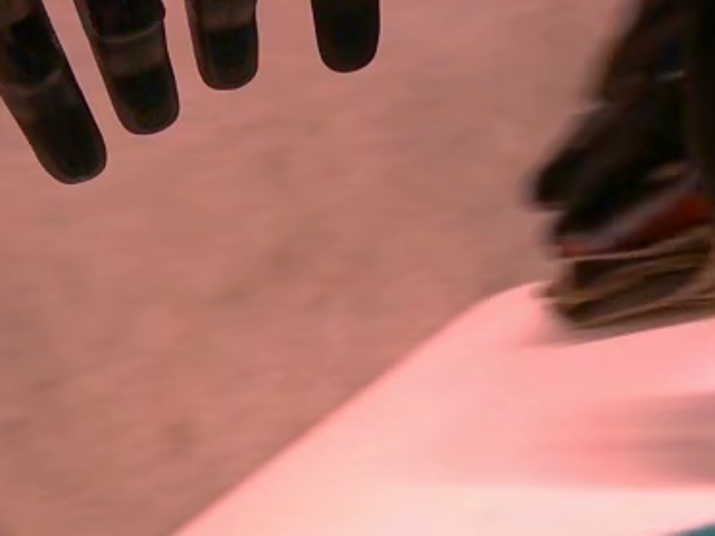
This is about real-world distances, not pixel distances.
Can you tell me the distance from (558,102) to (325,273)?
0.540 metres

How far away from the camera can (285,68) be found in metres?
0.844

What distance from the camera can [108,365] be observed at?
2.129 ft

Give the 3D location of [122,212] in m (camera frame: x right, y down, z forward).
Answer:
(-0.212, -0.049, 0.690)

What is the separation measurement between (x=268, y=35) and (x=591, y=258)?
44.8 centimetres

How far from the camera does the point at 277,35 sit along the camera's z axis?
0.847 meters

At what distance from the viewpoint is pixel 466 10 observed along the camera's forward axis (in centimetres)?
105.8

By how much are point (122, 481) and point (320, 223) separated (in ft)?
1.112

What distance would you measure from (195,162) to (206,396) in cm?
22.8

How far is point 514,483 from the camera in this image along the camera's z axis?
0.415 m

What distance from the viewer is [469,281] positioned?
95.0cm

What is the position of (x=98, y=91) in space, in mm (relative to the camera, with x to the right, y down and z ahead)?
(-233, -158, 700)

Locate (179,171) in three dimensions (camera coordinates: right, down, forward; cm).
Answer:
(-17.0, -9.1, 73.5)

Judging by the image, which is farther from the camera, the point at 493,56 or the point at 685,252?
the point at 493,56

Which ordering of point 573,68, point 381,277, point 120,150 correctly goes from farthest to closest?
point 573,68 > point 381,277 > point 120,150

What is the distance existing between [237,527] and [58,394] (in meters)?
0.186

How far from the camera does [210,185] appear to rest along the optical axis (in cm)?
75.2

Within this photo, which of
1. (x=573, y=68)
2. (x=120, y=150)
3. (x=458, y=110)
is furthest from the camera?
(x=573, y=68)

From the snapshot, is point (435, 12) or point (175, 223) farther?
point (435, 12)

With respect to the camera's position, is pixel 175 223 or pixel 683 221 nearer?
pixel 683 221

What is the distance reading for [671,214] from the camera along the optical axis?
504 millimetres

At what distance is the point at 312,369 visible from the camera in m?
0.775

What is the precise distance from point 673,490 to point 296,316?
49.4 centimetres
